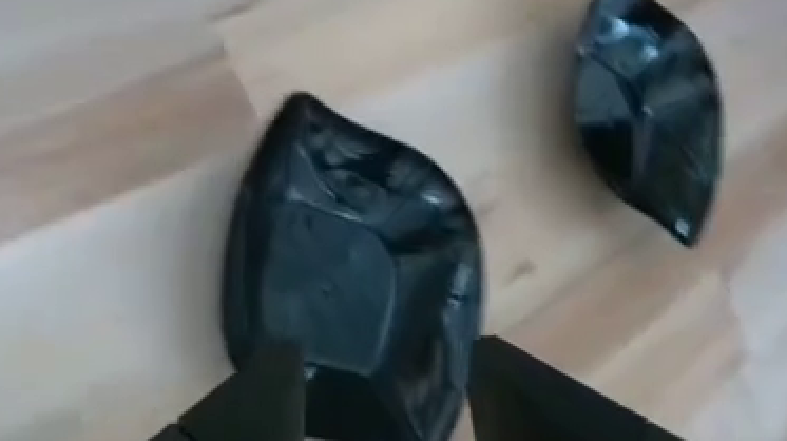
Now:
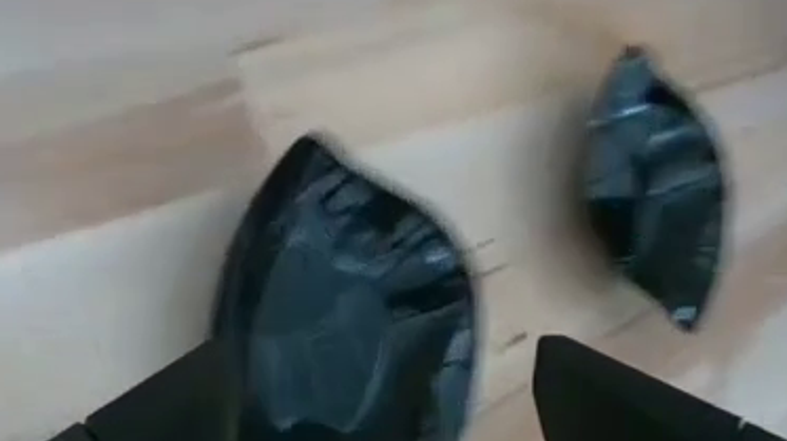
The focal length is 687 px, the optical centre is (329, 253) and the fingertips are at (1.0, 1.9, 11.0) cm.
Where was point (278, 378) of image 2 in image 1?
[294, 331]
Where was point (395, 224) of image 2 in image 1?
[391, 171]
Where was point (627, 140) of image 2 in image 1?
[616, 62]
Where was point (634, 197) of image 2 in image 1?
[626, 118]
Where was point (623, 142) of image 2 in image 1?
[612, 65]
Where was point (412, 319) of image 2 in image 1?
[416, 261]
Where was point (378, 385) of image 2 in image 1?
[390, 326]
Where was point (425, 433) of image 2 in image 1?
[437, 366]
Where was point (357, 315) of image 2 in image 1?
[362, 263]
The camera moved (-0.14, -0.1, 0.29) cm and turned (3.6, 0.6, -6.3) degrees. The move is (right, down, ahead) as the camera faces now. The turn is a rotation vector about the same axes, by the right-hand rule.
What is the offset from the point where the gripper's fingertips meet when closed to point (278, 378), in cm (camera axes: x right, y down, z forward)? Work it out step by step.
In image 1: (294, 331)
Lens distortion: small
With the camera's turn undone = (294, 331) rotated by (-3.6, -0.6, 6.3) degrees = (276, 370)
Disparity in y = 370 − 378 = -8 px, too small to triangulate
Depth ≈ 17.5 cm
Right of the camera = (x − centre x) × depth / focal length = (278 − 329) × 17.5 / 687 = -1.3 cm
Down from the camera = (y − centre y) × depth / focal length = (378 − 253) × 17.5 / 687 = 3.2 cm
From the fingertips = (right, down, depth) − fingertips = (-1.3, 3.2, 17.5) − (1.0, 1.9, 11.0) = (-2.3, 1.3, 6.5) cm
Between the fingers? no
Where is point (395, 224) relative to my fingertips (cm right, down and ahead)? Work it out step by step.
In image 1: (391, 171)
Lens distortion: small
With the camera's turn undone = (391, 171) rotated by (-3.6, -0.6, 6.3) degrees = (390, 221)
Disparity in x = 390 − 395 = -5 px, too small to triangulate
Depth ≈ 19.5 cm
Right of the camera = (x − centre x) × depth / focal length = (395 − 329) × 19.5 / 687 = 1.9 cm
Down from the camera = (y − centre y) × depth / focal length = (224 − 253) × 19.5 / 687 = -0.8 cm
From the fingertips = (right, down, depth) − fingertips = (1.9, -0.8, 19.5) − (1.0, 1.9, 11.0) = (0.9, -2.7, 8.5) cm
Between the fingers? no
